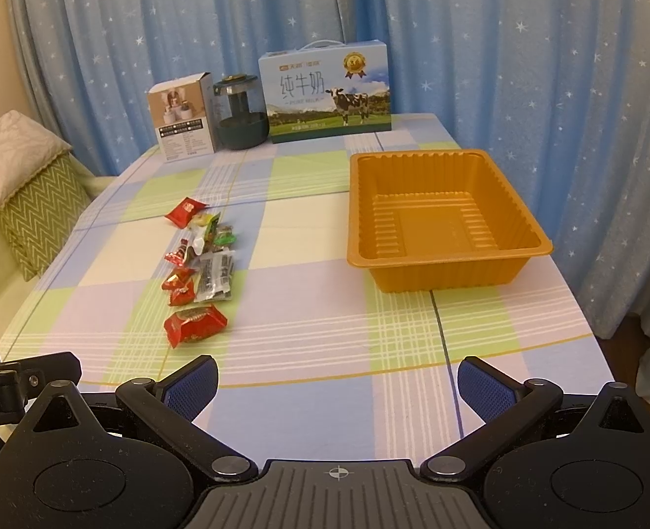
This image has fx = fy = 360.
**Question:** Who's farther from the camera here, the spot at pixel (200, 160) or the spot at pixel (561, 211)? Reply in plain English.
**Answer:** The spot at pixel (561, 211).

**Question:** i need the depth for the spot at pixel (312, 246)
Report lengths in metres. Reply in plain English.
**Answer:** About 0.490 m.

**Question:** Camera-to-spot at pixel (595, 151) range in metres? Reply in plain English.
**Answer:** Looks like 0.853 m.

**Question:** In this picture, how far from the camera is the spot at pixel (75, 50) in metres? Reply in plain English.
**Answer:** Maybe 1.071 m.

